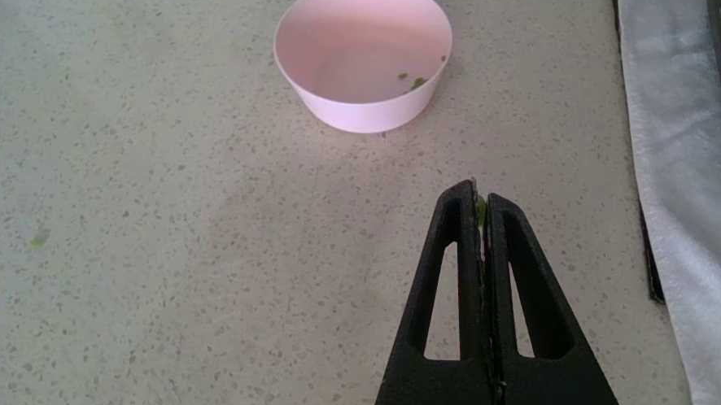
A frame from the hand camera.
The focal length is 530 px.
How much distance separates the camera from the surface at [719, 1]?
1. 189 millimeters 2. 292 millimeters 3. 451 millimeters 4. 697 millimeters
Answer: 2
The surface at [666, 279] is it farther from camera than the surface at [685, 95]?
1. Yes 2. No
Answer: 2
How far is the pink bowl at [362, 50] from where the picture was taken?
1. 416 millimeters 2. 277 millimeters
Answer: 1
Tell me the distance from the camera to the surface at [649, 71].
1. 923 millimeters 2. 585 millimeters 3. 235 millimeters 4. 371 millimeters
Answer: 4
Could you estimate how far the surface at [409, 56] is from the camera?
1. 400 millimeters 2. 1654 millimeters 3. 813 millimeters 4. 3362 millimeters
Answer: 1
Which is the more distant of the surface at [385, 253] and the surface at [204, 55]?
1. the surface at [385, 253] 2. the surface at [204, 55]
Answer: 2
